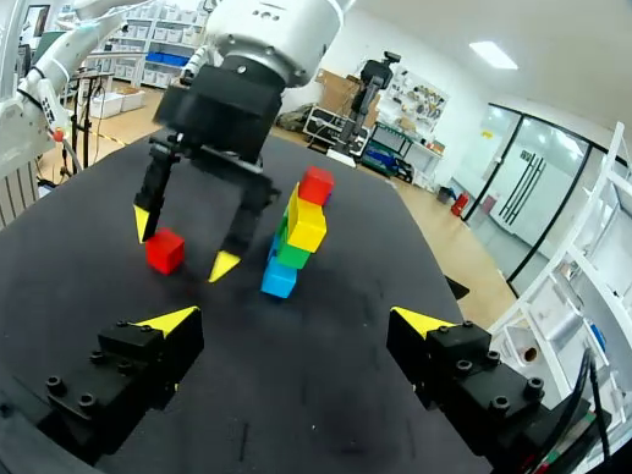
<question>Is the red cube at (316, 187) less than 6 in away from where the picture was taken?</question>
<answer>No</answer>
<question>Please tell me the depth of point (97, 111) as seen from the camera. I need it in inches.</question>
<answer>Somewhere near 68.9 in.</answer>
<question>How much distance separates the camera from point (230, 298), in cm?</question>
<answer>About 24.9 cm from the camera.</answer>
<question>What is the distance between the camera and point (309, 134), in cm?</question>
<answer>Roughly 371.6 cm from the viewpoint.</answer>
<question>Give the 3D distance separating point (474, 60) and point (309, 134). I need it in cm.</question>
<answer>I get 325.8 cm.</answer>
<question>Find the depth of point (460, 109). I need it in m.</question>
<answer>About 3.870 m from the camera.</answer>
